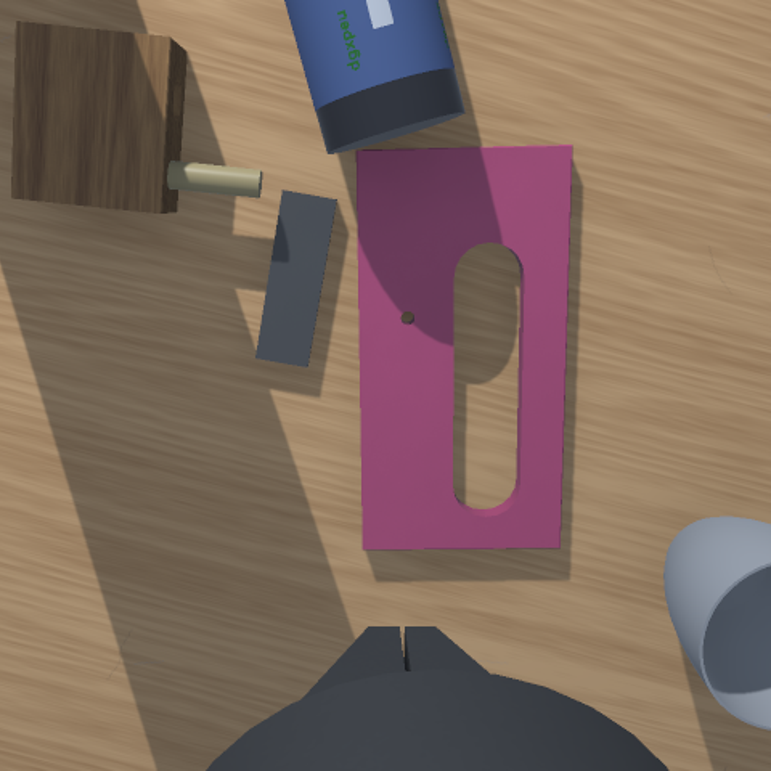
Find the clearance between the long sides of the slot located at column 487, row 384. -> ~0.027 m
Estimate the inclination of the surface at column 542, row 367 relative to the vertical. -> ~90 deg
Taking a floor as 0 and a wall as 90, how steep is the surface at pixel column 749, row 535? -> ~85 deg
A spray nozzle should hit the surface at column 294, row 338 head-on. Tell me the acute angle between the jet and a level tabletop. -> ~90 deg
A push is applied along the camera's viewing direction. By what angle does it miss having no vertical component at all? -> ~78 deg
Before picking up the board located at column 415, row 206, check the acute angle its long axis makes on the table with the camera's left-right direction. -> ~89 deg
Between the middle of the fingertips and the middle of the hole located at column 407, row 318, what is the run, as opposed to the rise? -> ~0.032 m
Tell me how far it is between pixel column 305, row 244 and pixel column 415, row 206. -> ~0.044 m
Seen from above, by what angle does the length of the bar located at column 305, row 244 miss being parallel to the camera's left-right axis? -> ~79 deg
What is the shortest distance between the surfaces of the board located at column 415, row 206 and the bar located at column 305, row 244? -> ~0.008 m
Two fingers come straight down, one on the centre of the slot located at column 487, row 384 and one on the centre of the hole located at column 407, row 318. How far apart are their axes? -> ~0.041 m
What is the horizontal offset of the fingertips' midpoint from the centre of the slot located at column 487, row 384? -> ~0.044 m
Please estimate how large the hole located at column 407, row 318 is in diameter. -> ~0.005 m
